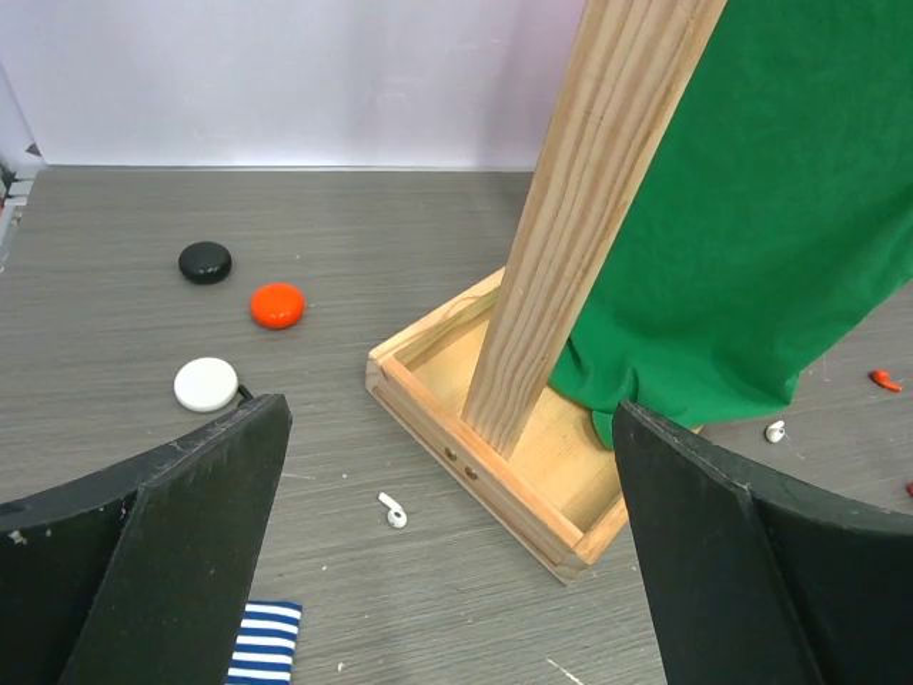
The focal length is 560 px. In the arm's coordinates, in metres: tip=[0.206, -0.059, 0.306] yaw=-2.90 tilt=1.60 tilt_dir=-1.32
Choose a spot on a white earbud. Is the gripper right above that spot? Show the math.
White earbud: at (394, 517)
Going straight down, the gripper lands at: (382, 658)
Offset right in the image: about 0.000 m
Offset up in the image: about 0.096 m
Image right, in the arm's axes = (cos(yaw), sin(yaw)) = (cos(-2.90), sin(-2.90)) = (-0.971, -0.239)
Image up, in the arm's axes = (-sin(yaw), cos(yaw)) = (0.239, -0.971)
Move = offset right * image right + offset up * image up = 0.000 * (-0.971, -0.239) + 0.096 * (0.239, -0.971) = (0.023, -0.093) m
Target = tip + move = (0.206, -0.059) + (0.023, -0.093) = (0.229, -0.152) m
Distance to move = sqrt(0.023^2 + (-0.093)^2) = 0.096 m
Lined up (within 0.02 m)? 0.096 >= 0.02, so no
